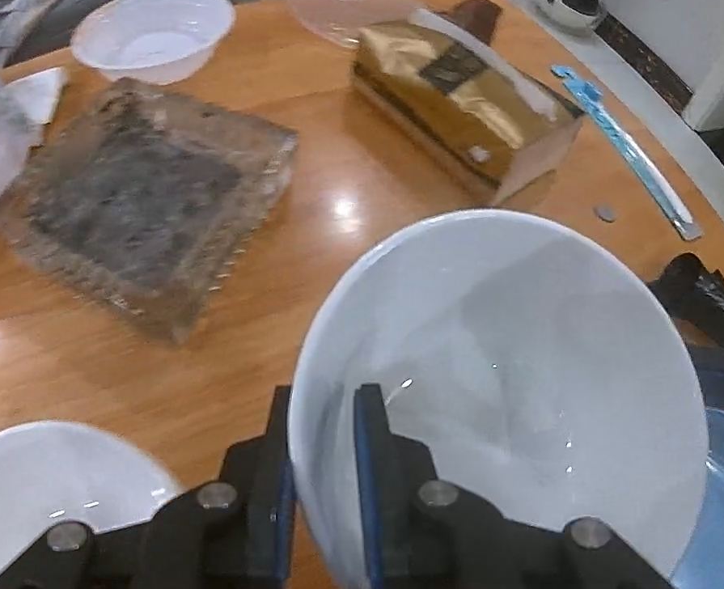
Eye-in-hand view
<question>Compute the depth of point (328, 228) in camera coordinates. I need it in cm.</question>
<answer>31.7 cm</answer>
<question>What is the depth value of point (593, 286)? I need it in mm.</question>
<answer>143 mm</answer>
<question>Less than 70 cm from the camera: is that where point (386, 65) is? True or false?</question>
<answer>true</answer>
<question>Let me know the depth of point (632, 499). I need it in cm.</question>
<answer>12.7 cm</answer>
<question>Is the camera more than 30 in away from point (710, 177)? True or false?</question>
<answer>true</answer>
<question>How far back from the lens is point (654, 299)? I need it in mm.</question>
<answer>133 mm</answer>
